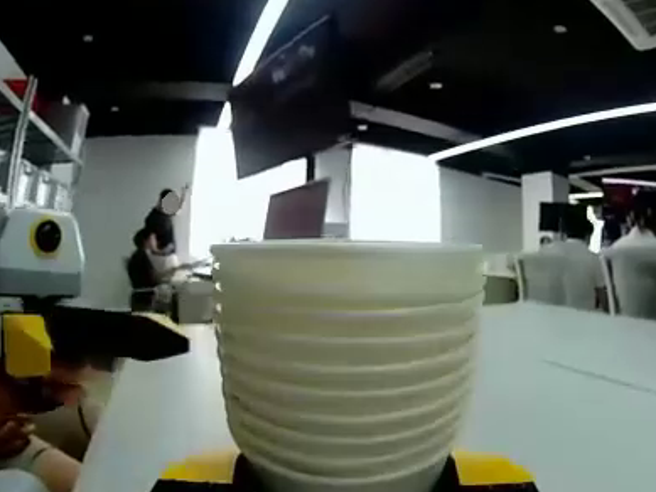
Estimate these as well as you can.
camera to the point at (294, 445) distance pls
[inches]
2.8 in.
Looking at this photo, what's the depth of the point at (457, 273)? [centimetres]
7.0 cm.
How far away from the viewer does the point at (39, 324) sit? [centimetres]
12.3 cm.
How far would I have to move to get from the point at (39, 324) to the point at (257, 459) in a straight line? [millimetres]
127 mm.
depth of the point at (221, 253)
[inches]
3.0 in.
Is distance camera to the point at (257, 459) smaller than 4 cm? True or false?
False.
